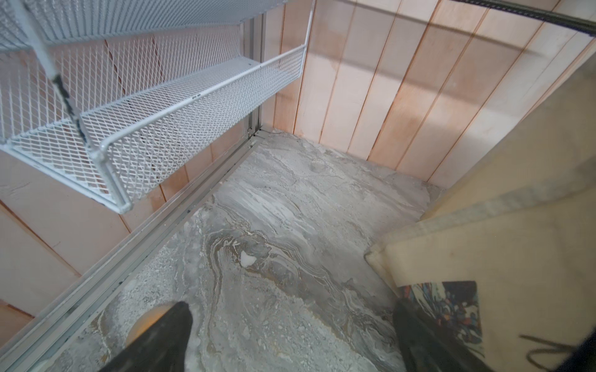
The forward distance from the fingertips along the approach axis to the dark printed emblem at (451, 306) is 3.8 cm.
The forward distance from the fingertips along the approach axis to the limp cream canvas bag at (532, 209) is 4.7 cm.
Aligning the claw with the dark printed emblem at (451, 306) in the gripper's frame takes 11.7 cm to the right and 5.4 cm down.
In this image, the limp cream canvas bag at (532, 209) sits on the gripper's right.
